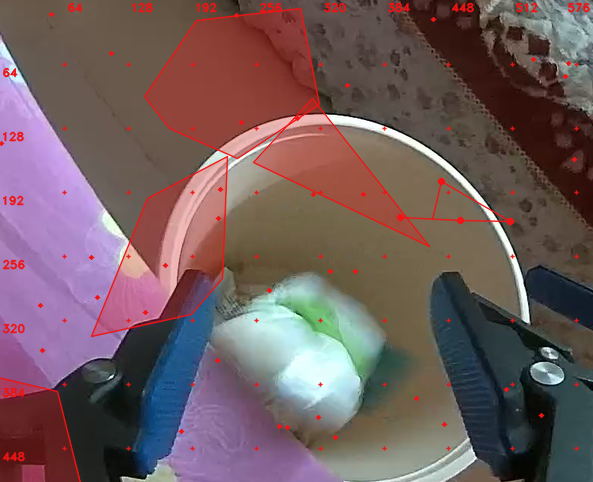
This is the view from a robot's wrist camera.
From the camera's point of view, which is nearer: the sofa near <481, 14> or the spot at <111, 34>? the sofa near <481, 14>
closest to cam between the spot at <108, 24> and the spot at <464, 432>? the spot at <464, 432>
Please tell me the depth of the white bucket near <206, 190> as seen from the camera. 0.28 metres
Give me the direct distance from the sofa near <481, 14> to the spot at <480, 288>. 0.32 metres
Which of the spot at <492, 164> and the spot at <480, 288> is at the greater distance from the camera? the spot at <492, 164>
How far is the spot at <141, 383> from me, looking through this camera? 0.08 metres
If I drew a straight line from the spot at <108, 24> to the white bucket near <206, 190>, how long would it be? 0.65 metres
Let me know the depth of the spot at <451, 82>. 0.55 metres
